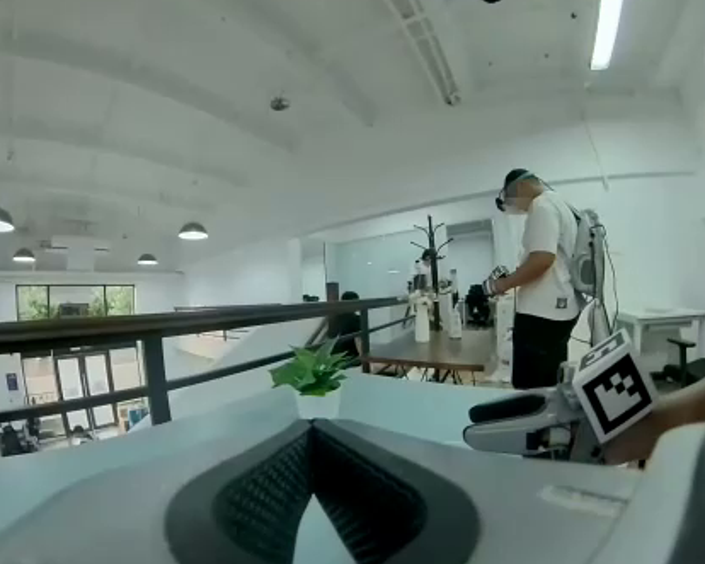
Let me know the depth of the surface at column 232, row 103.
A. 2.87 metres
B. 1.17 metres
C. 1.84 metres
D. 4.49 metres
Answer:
A. 2.87 metres
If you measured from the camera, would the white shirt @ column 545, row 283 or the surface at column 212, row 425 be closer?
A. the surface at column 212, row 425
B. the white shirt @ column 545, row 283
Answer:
A. the surface at column 212, row 425
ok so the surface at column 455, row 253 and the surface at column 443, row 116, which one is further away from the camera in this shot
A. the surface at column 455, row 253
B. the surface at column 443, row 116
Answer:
A. the surface at column 455, row 253
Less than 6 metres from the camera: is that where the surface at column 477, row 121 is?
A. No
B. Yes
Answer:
B. Yes
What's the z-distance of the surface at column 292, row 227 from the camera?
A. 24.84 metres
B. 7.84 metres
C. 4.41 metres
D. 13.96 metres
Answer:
C. 4.41 metres
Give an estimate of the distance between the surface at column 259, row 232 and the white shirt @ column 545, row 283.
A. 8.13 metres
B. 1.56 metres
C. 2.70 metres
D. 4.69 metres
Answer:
D. 4.69 metres
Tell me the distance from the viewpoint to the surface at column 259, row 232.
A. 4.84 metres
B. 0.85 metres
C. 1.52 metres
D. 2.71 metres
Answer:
A. 4.84 metres
